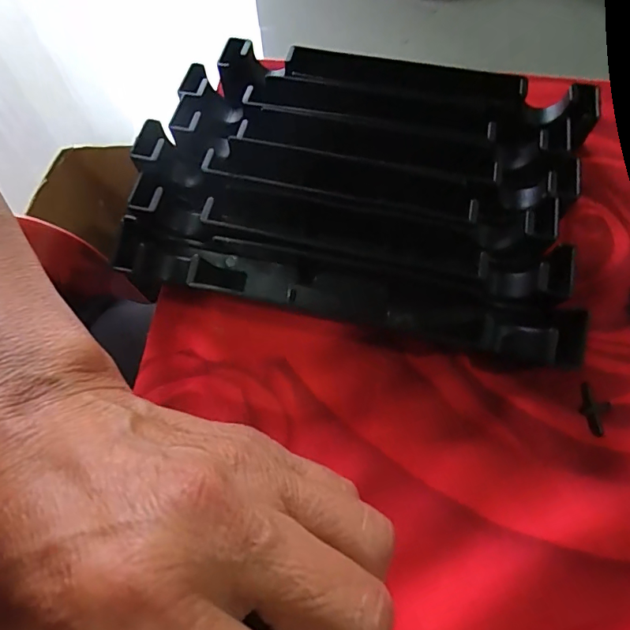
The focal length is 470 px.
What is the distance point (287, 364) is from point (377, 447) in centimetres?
5.3

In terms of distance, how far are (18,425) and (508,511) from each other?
174mm

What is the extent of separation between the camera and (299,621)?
4.19 inches

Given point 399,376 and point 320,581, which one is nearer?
point 320,581

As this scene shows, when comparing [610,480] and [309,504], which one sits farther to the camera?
[610,480]

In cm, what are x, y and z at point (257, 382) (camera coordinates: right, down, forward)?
(-2.5, 3.0, 21.0)

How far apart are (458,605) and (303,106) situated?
0.755 ft

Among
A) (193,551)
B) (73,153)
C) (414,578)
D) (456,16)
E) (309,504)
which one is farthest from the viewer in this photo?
(456,16)

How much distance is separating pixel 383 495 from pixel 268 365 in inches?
2.85

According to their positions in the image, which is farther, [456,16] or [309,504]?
[456,16]

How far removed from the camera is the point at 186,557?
10.1 cm

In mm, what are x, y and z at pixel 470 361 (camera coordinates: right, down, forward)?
(70, 21, 213)

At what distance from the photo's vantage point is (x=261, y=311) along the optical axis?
22.4 cm

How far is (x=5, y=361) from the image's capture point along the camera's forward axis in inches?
5.87

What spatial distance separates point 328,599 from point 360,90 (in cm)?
23.3

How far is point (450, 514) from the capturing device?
0.186 metres

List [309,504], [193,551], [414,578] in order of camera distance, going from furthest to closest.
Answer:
[414,578] > [309,504] > [193,551]

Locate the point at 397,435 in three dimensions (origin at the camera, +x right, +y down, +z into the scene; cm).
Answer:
(3.5, 5.0, 19.8)

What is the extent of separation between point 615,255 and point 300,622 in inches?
8.63

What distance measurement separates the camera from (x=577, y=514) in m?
0.183

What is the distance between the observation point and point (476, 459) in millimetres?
196

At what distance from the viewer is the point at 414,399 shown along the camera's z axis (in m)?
0.205

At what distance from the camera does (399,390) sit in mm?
206
